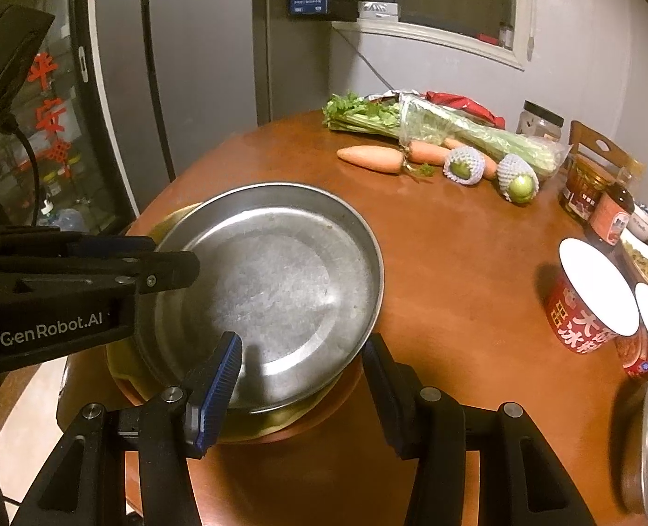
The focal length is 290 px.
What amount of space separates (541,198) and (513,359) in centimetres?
33.9

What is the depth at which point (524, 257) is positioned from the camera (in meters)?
0.250

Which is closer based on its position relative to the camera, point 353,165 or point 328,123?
point 353,165

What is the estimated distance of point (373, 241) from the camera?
14.6cm

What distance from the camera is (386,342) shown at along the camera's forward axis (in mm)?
177

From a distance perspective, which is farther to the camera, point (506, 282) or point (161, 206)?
point (161, 206)

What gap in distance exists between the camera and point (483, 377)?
6.21 inches

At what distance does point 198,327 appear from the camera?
0.473 ft

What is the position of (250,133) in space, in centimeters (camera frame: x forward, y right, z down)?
(44.3, -12.1, -22.1)

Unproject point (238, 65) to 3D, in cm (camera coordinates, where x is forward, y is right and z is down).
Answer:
(67.7, -24.1, -58.7)

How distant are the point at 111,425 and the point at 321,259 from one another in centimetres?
12.8

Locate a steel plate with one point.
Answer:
[273, 281]

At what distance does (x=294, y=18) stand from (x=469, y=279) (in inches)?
40.84

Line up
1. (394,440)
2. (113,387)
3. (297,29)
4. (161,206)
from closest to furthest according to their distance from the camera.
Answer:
(394,440), (113,387), (161,206), (297,29)

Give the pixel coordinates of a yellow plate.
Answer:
[175,218]

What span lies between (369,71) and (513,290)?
4.267ft

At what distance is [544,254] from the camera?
0.258 metres

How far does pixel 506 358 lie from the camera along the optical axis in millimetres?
168

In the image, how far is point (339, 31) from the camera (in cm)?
102.4
